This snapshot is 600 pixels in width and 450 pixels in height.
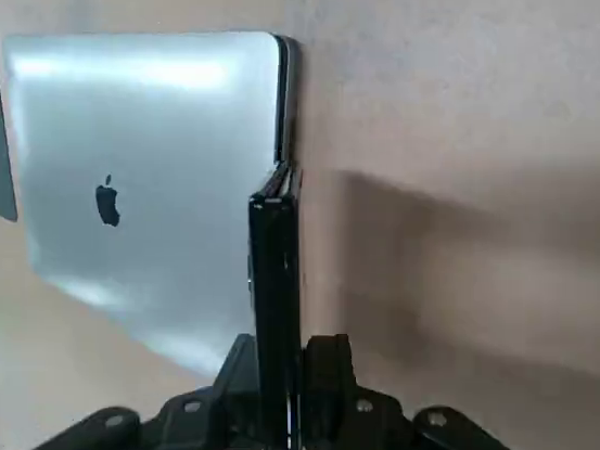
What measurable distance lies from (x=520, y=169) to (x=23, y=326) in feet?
1.778

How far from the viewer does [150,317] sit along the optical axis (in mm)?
298

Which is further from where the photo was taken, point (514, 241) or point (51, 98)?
point (51, 98)

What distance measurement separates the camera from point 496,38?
0.143 metres

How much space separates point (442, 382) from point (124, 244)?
8.87 inches

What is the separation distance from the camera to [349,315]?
8.00 inches

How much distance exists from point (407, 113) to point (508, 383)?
115 mm

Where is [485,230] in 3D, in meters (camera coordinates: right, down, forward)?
(0.071, 0.002, 0.157)

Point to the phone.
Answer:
[276,285]

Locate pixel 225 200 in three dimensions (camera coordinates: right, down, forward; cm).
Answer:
(-3.9, -1.3, 22.5)

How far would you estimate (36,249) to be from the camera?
0.400m

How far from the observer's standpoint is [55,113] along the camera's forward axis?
323 mm

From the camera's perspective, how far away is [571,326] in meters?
0.145

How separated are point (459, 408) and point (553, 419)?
1.44 inches

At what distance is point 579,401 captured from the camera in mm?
147

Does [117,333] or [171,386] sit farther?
[117,333]

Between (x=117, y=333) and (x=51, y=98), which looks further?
(x=117, y=333)

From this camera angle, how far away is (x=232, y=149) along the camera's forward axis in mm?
214
